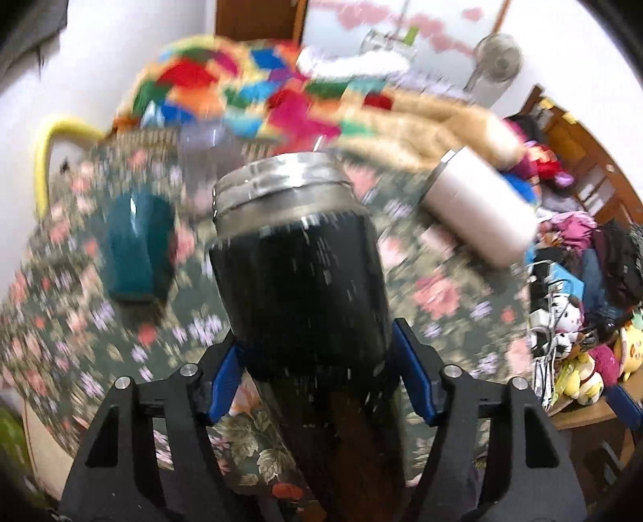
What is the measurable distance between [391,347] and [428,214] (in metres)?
0.234

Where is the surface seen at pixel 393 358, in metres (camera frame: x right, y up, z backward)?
(0.030, -0.042, -0.094)

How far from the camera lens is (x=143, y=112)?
0.426 meters

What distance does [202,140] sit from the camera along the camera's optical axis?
7.29 inches

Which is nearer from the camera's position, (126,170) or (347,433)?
(347,433)

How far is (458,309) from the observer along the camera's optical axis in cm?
22.7

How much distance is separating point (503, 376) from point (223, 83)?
0.838 meters

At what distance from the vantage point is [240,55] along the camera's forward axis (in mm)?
595

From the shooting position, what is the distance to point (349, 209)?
81 mm

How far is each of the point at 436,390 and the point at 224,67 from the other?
0.837m

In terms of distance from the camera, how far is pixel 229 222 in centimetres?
8.2

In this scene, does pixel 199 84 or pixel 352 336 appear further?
pixel 199 84

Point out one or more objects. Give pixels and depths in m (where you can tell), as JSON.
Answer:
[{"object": "tall black flask", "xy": [302, 273], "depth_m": 0.075}, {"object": "clear glass", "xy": [205, 149]}, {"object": "teal cup", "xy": [137, 249], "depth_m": 0.152}]

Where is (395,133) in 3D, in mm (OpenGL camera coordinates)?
(179, 307, -532)

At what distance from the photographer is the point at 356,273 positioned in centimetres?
8.1

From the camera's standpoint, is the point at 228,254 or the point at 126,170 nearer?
the point at 228,254

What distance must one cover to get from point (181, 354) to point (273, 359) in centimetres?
14.1

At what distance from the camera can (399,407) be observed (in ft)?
0.308
